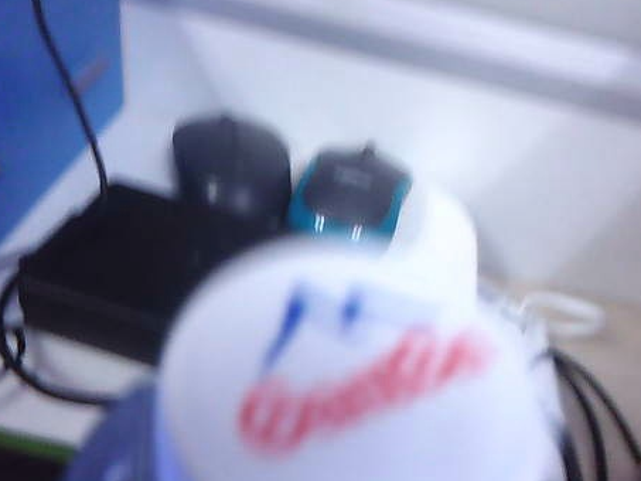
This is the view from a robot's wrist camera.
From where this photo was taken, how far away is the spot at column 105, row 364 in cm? 26.0
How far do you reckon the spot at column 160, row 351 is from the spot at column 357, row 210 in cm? 13.1
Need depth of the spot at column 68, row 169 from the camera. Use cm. 33.7
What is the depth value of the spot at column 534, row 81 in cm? 35.2
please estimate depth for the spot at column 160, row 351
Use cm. 25.3
